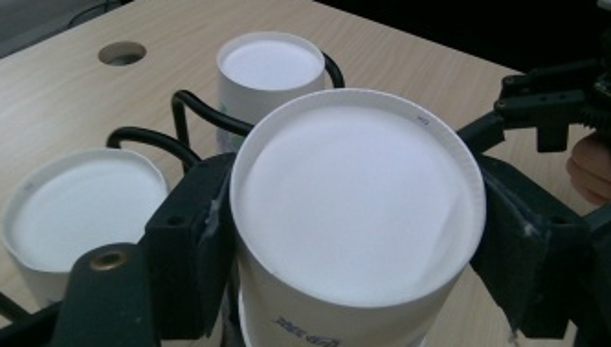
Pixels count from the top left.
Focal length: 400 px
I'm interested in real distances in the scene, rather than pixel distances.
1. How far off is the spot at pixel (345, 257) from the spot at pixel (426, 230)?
1.7 cm.
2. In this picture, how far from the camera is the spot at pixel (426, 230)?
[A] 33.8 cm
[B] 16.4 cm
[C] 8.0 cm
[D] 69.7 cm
C
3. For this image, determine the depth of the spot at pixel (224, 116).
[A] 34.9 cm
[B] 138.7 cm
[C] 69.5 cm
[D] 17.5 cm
D
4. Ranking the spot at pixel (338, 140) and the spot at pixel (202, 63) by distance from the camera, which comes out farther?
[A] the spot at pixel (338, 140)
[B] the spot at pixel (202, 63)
B
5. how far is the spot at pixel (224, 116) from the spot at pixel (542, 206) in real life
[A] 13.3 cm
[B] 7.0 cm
A
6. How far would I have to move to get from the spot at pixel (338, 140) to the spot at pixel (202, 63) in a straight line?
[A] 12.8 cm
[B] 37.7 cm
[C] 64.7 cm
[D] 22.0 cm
B
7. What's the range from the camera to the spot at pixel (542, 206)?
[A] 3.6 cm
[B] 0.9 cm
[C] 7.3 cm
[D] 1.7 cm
C
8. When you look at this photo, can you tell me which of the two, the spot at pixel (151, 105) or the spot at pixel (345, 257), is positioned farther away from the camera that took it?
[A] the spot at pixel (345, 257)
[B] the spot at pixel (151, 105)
B
